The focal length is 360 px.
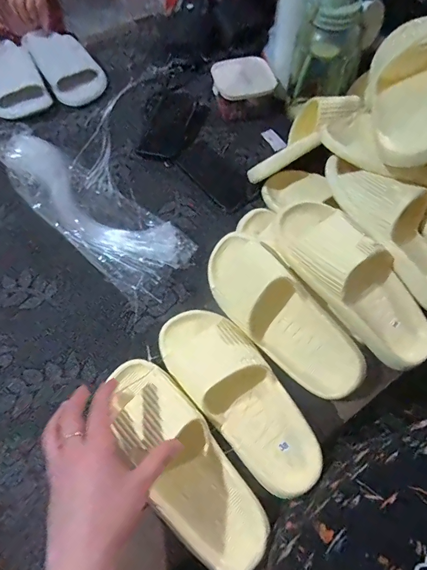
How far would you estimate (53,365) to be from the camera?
0.49 m

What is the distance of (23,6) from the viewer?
2.621 feet

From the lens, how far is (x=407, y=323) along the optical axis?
1.514 feet

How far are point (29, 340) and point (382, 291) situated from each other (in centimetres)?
48.5

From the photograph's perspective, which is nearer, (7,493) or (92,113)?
(7,493)

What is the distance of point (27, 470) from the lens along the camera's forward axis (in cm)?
43.4

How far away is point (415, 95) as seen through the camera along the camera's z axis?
0.49 metres

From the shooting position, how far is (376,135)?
47.3cm

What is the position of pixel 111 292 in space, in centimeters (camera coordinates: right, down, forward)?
(-14.8, 1.1, 52.7)

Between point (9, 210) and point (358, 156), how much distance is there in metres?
0.56

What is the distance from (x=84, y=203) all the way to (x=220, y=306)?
0.30m

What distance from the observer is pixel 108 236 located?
0.57 m

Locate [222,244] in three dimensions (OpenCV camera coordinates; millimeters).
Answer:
(13, -58, 516)

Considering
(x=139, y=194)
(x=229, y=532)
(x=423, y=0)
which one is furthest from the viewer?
(x=423, y=0)

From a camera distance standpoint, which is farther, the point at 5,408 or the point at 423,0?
the point at 423,0

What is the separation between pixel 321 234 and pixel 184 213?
0.790 ft

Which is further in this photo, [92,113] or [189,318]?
[92,113]

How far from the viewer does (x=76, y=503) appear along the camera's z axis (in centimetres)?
30.3

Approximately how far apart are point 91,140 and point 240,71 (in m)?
0.31

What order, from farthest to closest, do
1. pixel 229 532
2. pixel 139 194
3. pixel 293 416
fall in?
pixel 139 194, pixel 293 416, pixel 229 532

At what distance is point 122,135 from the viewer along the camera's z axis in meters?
0.70

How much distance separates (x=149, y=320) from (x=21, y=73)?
603 millimetres

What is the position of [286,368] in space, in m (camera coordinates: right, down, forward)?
(0.093, 0.106, 0.460)
